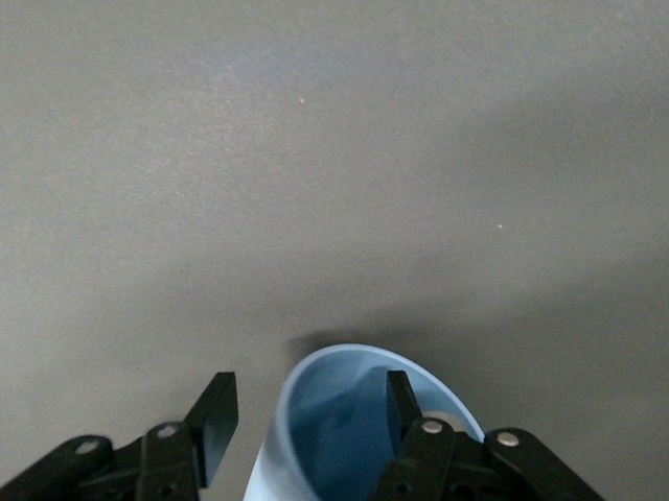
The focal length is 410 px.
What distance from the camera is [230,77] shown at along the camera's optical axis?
15.2 centimetres

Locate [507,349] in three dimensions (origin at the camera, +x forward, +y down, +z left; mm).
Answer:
(159, 37, -67)

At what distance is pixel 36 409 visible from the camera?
23.1 centimetres

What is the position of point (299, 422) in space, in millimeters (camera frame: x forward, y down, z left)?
(168, 70, 16)

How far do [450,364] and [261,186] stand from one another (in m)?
0.11

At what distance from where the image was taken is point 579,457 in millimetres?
166

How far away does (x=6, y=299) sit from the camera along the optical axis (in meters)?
0.21

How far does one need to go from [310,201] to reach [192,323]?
8.3 centimetres

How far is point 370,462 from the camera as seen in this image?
170 millimetres

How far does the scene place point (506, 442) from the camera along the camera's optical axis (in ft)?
0.34

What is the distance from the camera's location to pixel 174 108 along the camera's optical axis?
16.0 centimetres

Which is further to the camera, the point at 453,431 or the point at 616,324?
the point at 616,324

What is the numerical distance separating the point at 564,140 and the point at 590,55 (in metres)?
0.03

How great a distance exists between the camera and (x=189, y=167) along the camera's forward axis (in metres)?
0.17

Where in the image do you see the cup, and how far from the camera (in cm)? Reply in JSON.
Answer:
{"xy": [345, 428], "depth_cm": 17.4}

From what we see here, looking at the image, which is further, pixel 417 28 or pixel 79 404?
pixel 79 404

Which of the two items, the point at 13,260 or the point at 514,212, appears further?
the point at 13,260

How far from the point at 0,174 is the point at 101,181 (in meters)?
0.06
